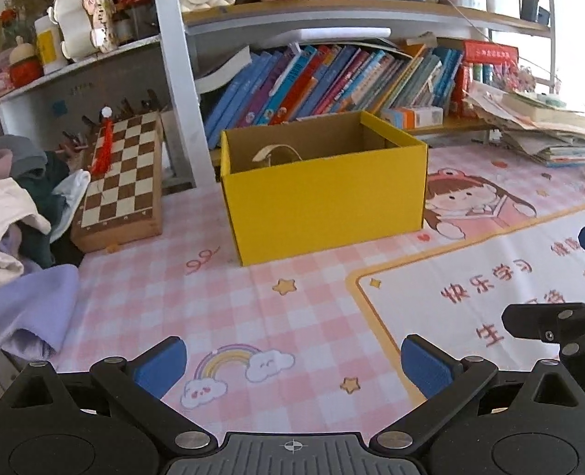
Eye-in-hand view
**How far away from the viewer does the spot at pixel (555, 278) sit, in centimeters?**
about 31.9 cm

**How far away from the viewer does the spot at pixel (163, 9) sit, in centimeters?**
about 45.9 cm

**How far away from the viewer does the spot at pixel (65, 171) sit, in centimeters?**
about 56.7 cm

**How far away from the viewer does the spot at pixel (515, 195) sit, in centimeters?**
about 49.2 cm

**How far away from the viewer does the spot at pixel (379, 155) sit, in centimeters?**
about 36.5 cm

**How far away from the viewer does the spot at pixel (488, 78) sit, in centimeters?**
about 77.4 cm

